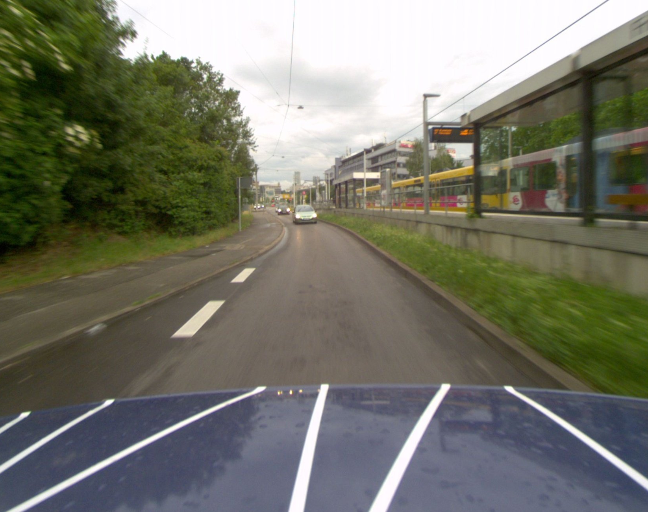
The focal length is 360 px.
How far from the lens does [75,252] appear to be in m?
9.11

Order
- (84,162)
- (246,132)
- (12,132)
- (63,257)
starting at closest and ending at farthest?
(12,132) < (84,162) < (63,257) < (246,132)

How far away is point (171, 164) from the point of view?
13584mm

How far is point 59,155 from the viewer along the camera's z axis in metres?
6.48

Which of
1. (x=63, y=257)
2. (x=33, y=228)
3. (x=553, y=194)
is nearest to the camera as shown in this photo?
(x=33, y=228)

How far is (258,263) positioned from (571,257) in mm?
7627

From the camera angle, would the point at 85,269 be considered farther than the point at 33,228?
Yes

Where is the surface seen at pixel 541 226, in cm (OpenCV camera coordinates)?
(457, -65, 751)

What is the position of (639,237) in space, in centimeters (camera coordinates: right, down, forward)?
(444, -27, 504)

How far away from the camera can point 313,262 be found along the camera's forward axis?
1026 centimetres

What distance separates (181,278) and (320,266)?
3.44m

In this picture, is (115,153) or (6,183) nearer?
(6,183)

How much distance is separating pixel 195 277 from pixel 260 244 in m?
5.96

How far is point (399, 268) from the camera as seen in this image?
8.15 metres

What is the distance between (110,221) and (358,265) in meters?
7.23

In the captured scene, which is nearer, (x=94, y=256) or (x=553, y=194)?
(x=94, y=256)

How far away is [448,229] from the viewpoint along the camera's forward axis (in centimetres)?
1039

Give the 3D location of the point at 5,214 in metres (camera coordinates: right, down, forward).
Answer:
(-5.60, -0.75, 6.28)

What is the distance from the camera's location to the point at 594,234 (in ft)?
17.0

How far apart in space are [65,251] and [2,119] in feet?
14.5

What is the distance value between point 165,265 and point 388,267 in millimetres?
5818

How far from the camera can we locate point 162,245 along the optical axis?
11.6m

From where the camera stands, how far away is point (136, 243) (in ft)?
37.1
